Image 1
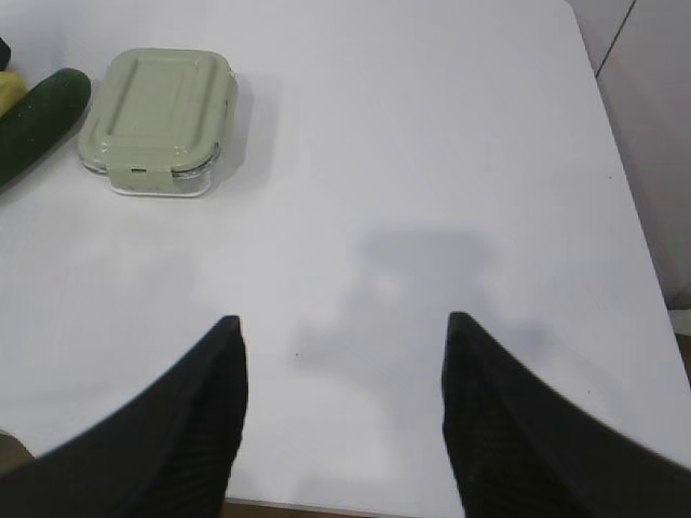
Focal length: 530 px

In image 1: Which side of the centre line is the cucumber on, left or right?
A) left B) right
A)
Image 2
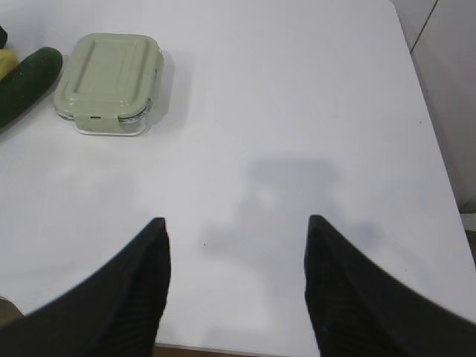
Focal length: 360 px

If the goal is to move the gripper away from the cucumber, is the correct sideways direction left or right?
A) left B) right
B)
